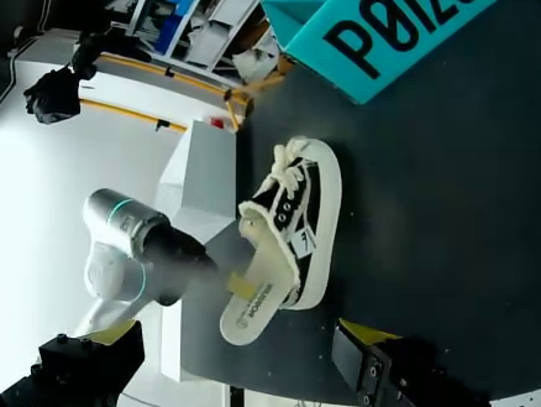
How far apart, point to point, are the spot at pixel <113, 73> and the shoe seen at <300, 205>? Looks like 2.34 m.
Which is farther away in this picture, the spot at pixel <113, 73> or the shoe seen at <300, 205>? The spot at pixel <113, 73> lies farther out.
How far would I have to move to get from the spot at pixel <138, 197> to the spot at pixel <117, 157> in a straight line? I get 0.39 m.
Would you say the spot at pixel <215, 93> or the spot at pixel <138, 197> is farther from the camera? The spot at pixel <215, 93>, I'd say.
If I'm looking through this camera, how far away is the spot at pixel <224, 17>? Close to 1.75 m.
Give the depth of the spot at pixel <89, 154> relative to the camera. Roughly 1.63 m from the viewpoint.
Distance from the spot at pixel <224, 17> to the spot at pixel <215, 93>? I'd say 0.74 m.
